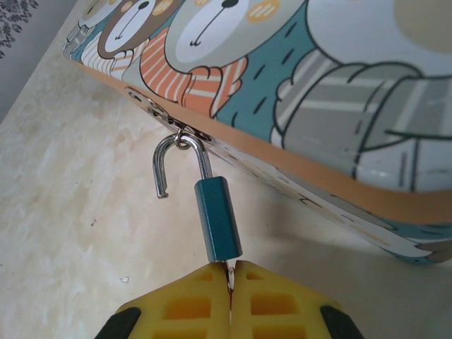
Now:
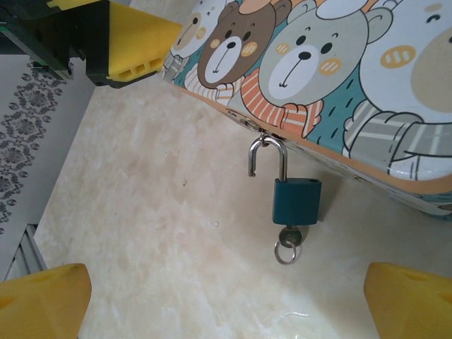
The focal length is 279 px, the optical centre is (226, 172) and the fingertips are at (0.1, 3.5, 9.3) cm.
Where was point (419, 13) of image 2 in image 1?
out of view
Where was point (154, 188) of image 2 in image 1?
[55, 229]
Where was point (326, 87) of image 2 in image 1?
[254, 39]
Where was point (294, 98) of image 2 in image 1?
[207, 59]
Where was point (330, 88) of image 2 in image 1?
[261, 39]
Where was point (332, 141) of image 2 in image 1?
[255, 119]
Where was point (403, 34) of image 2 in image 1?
out of view
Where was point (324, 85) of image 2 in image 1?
[252, 35]
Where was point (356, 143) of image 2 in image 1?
[295, 121]
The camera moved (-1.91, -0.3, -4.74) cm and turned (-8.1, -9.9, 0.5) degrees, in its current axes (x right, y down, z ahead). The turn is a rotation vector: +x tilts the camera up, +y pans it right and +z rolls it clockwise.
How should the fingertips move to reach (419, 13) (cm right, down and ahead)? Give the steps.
In image 1: out of view, so can't triangulate
Depth by eye: about 7.9 cm
Right of the camera = (x - centre x) * depth / focal length = (419 - 226) * 7.9 / 279 = 5.5 cm
Down from the camera = (y - centre y) * depth / focal length = (13 - 172) * 7.9 / 279 = -4.5 cm
From the fingertips = (right, down, depth) - fingertips = (5.5, -4.5, 7.9) - (0.1, 3.5, 9.3) = (5.4, -8.0, -1.4) cm
Between the fingers? no
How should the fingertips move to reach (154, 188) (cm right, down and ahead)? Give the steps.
In image 1: (55, 229)
Lens distortion: small
With the camera's turn undone = (55, 229) rotated by (8.1, 9.9, -0.5) degrees = (118, 187)
Parallax in x = 118 - 154 = -36 px
Pixels from centre = 118 - 226 = -108 px
Depth = (focal length * move right - pixels from centre * move ahead) / parallax = (279 * (-1.91) - (-108) * (-4.74)) / (-36) = (-532.89 - 511.92) / (-36) = -1044.81 / (-36) = 29.0 cm
Right of the camera = (x - centre x) * depth / focal length = (154 - 226) * 29.0 / 279 = -7.5 cm
Down from the camera = (y - centre y) * depth / focal length = (188 - 172) * 29.0 / 279 = 1.7 cm
From the fingertips = (right, down, depth) - fingertips = (-7.5, 1.7, 29.0) - (0.1, 3.5, 9.3) = (-7.6, -1.8, 19.7) cm
Between the fingers? no
